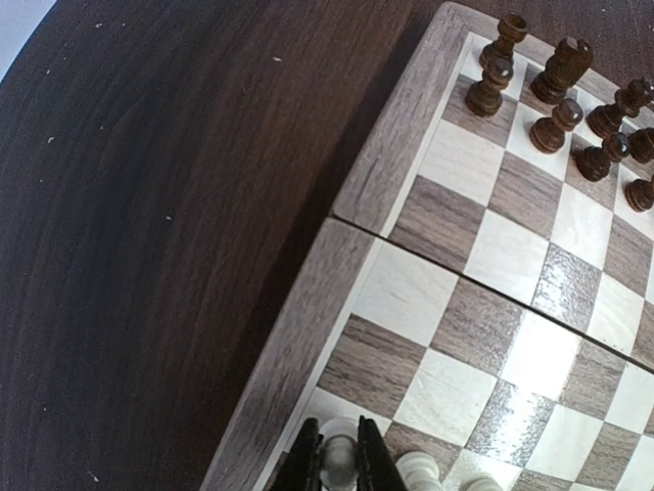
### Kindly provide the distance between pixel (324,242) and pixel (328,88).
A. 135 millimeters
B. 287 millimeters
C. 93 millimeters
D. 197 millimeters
C. 93 millimeters

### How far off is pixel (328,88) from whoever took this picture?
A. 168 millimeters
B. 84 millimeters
A. 168 millimeters

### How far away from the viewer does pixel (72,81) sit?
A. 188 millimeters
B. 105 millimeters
A. 188 millimeters

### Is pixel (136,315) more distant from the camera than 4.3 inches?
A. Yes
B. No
A. Yes

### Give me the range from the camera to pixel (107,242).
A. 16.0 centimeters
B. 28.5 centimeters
A. 16.0 centimeters

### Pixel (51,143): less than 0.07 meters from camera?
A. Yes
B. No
B. No

